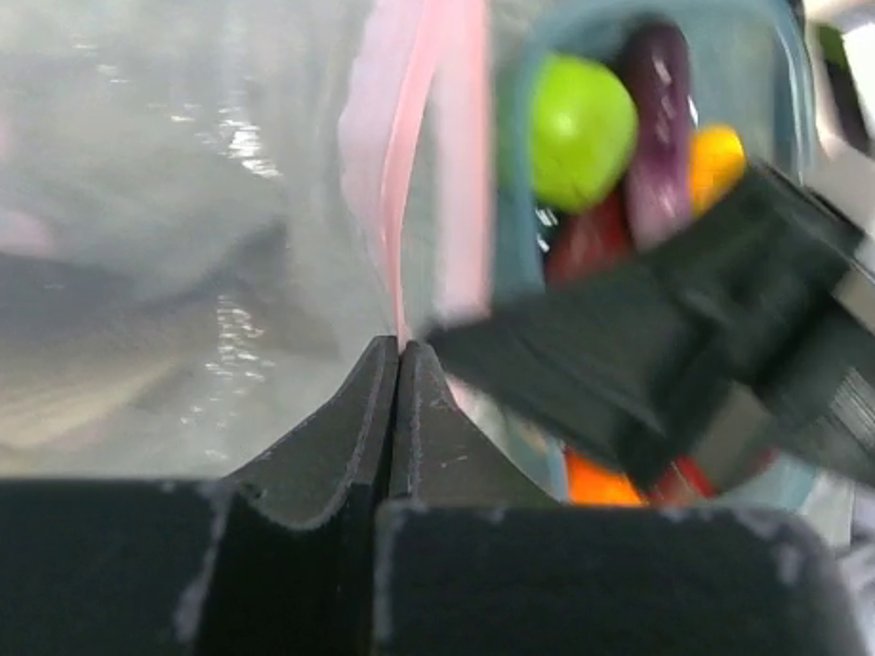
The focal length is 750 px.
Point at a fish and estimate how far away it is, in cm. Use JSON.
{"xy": [8, 353], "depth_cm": 30.2}
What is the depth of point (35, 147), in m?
0.30
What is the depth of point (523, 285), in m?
0.36
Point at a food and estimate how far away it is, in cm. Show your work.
Pixel: (584, 119)
Endpoints: (575, 210), (590, 62)
Span in the image = sqrt((590 - 575)^2 + (210 - 62)^2) = 149 px
Real span ≈ 7.4 cm
Distance = focal length * real span / span in the image = 750 * 7.4 / 149 = 37.2 cm
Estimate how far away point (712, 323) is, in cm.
22.1
